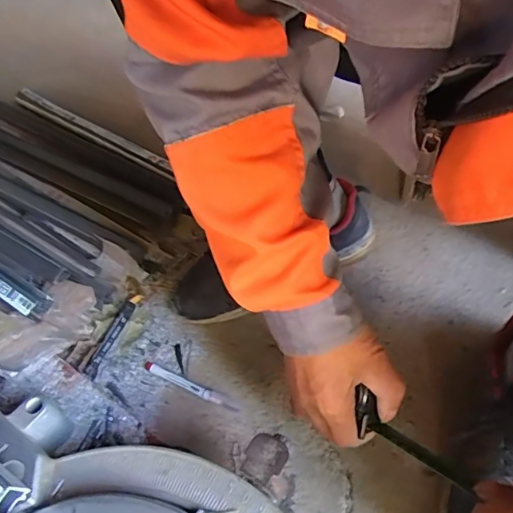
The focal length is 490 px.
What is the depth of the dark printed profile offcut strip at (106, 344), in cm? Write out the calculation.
Edge pixels: (134, 297), (87, 376)
True span: about 11.4 cm
Span in pixels = sqrt((134 - 87)^2 + (376 - 297)^2) = 92 px
Distance = focal length * true span / span in pixels = 490 * 11.4 / 92 = 60.7 cm
